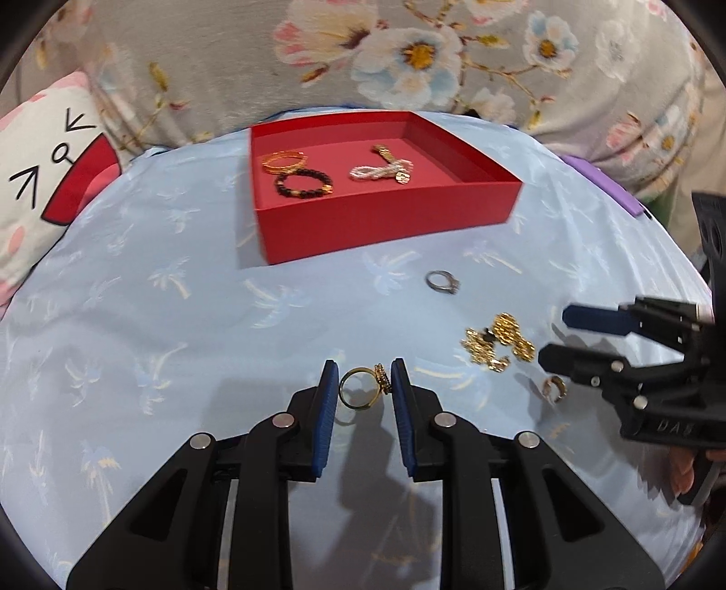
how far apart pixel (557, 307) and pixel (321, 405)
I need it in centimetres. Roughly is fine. 20 centimetres
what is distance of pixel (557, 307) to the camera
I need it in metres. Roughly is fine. 0.18 metres
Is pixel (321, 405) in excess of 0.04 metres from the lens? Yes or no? yes
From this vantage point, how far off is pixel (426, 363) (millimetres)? 150 millimetres
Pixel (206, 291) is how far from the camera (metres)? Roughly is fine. 0.18 metres
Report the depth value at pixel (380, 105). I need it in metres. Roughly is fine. 0.46 metres
